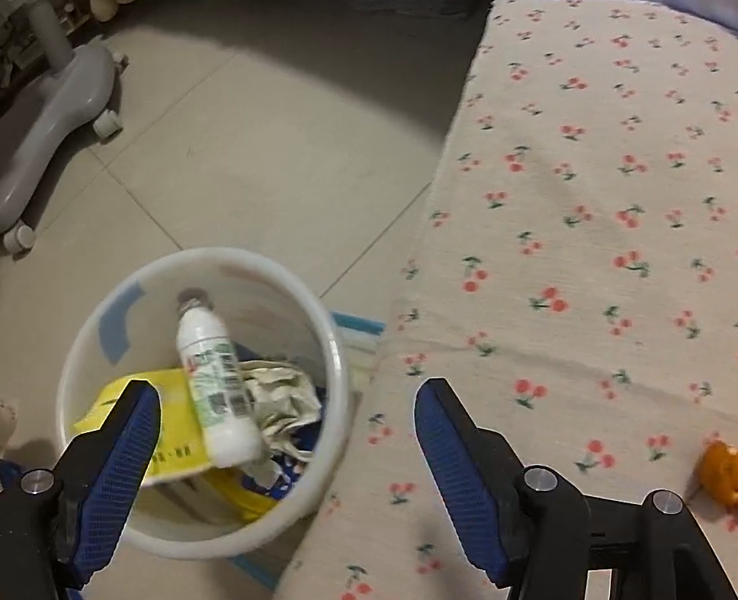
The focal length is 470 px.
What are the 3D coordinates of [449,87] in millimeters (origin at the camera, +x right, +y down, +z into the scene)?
(145, -349, 723)

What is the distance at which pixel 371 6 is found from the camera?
32.94 inches

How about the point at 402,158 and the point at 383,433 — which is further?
the point at 402,158

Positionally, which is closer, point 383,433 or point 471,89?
point 383,433

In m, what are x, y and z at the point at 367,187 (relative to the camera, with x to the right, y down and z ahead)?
(0.000, -0.162, 0.668)

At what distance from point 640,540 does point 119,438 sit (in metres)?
0.103

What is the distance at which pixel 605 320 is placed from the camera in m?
0.199

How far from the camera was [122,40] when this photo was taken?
110.5cm

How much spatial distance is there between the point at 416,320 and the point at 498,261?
5.1 cm

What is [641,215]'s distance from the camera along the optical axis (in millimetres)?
216

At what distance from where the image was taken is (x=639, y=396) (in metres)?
0.181

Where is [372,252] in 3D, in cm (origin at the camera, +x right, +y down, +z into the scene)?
(0.5, -6.2, 62.0)

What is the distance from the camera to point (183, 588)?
469 millimetres

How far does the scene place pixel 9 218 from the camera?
73.9 centimetres

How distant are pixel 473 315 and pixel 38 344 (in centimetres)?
76.9

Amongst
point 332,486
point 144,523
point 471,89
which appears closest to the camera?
point 332,486

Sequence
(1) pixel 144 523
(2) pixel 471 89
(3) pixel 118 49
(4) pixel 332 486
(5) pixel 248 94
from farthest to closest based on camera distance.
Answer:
1. (3) pixel 118 49
2. (5) pixel 248 94
3. (2) pixel 471 89
4. (1) pixel 144 523
5. (4) pixel 332 486

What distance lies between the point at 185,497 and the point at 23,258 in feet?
2.522

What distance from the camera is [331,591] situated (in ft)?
0.591

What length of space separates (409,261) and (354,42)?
750mm

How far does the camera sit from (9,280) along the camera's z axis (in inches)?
29.99

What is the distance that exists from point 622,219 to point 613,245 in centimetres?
1.8
